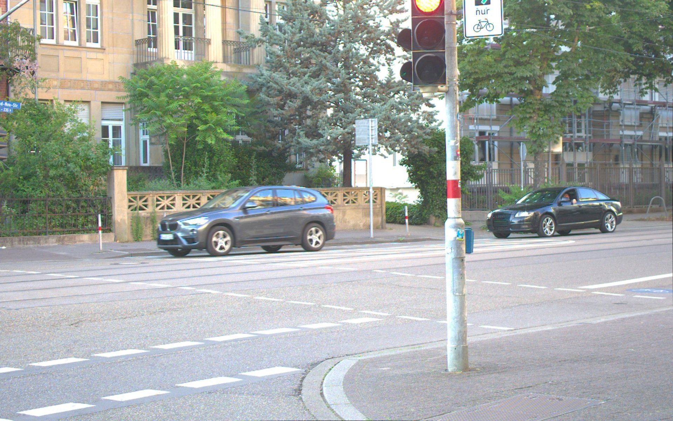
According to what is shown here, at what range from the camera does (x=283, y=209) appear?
89.7 ft

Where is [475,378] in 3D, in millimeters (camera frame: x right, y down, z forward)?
(1125, 1365, 9596)

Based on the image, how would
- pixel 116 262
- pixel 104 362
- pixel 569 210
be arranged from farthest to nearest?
pixel 569 210, pixel 116 262, pixel 104 362

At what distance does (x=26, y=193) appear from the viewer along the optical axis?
35390 millimetres

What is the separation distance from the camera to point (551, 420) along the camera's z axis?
7857 mm

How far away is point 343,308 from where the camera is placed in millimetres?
15267

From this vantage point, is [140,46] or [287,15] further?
[287,15]

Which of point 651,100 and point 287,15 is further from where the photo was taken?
point 651,100

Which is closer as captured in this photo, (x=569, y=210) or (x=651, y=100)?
(x=569, y=210)

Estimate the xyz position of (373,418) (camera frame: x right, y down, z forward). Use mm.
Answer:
(265, 1415, 8079)

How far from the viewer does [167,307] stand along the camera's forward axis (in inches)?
605

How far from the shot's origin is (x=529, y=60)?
40.7 m

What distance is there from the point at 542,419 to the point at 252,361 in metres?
3.64

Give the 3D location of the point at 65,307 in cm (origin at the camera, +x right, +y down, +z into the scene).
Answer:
(-345, 129, 1543)

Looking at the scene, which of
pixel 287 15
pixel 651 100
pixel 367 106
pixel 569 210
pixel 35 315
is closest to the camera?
pixel 35 315

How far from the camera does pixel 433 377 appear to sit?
9.67m

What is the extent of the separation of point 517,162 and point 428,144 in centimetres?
1662

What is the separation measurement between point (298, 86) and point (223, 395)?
97.3ft

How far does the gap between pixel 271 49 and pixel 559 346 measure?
105ft

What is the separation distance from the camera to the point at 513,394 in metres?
8.69

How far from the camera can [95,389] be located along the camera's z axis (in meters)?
9.31

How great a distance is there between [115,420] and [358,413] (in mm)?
1653

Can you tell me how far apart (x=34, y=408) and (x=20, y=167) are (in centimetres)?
2696
